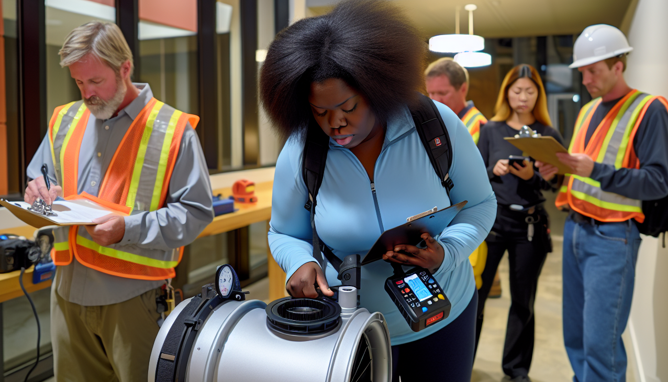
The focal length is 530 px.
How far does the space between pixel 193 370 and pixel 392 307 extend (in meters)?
0.50

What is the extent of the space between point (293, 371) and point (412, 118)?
2.12 feet

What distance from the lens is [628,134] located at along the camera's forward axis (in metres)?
1.92

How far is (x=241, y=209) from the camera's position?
3341 millimetres

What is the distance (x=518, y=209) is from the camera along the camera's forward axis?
263 cm

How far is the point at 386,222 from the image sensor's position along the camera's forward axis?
114 centimetres

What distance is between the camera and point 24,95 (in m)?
2.68

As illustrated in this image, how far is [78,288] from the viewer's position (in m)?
1.55

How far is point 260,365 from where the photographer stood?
765 mm

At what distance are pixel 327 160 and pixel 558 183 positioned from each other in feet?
5.95

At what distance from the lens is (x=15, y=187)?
2676 millimetres

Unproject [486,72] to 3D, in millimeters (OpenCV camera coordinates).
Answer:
(2112, -1645, 7477)

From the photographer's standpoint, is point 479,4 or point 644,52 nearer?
point 644,52

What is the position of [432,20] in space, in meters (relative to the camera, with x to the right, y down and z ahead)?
(1.07, -1.86, 5.86)

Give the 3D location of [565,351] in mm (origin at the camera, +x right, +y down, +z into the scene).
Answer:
(1400, 971, 3257)

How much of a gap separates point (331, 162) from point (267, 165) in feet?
12.9

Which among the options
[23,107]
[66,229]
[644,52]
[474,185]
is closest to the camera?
[474,185]

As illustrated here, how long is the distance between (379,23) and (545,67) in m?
6.78

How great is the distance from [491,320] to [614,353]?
1922 millimetres

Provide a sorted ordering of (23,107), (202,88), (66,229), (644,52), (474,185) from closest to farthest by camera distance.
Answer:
(474,185)
(66,229)
(23,107)
(644,52)
(202,88)

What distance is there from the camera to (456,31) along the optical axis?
6.11 metres

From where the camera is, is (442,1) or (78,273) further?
(442,1)

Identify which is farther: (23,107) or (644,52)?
(644,52)
